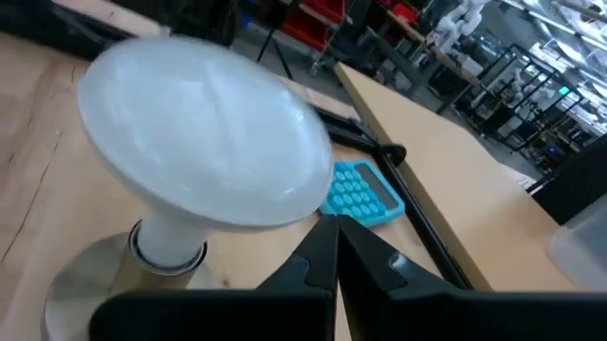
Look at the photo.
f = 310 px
* **point column 390, row 43 observed depth:** 3.59 meters
* **sensor-to-point column 497, row 202 distance:** 0.77 meters
* **more distant: point column 447, row 25 or point column 436, row 144:** point column 447, row 25
* **more remote of point column 282, row 268 and point column 514, row 44:** point column 514, row 44
* **point column 436, row 144 to point column 282, row 268 straight line:** 0.86 meters
* **3D distance between point column 390, row 43 and point column 497, row 202:** 3.27 meters
